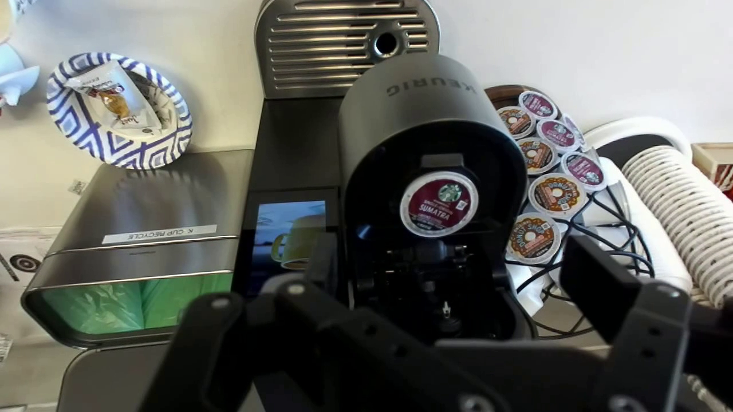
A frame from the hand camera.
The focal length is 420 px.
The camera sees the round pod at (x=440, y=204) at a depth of 10.4 inches.
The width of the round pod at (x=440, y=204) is 2.0 inches.
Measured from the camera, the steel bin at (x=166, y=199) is 19.7 inches away.
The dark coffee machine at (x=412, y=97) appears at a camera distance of 10.0 inches.
